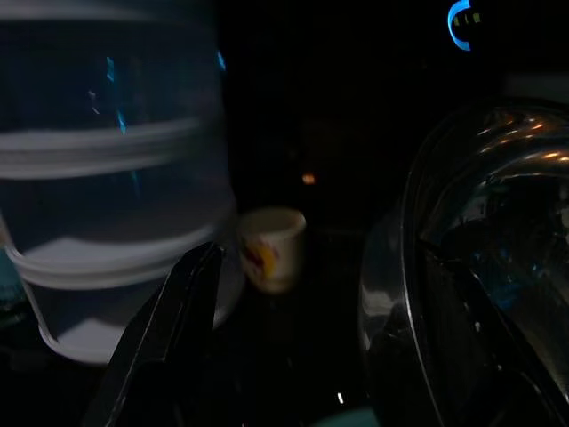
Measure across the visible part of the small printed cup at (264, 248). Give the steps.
True span: about 7.6 cm
Edges: (238, 246), (302, 253)
Span in pixels = sqrt((302 - 238)^2 + (253 - 246)^2) = 64 px
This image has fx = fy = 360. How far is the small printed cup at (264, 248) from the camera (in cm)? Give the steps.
Distance = focal length * true span / span in pixels = 360 * 7.6 / 64 = 42.8 cm
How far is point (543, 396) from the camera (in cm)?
6.1
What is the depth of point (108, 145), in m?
0.272
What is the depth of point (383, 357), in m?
0.086
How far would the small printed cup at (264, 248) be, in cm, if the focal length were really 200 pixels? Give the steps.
Distance = focal length * true span / span in pixels = 200 * 7.6 / 64 = 23.8 cm
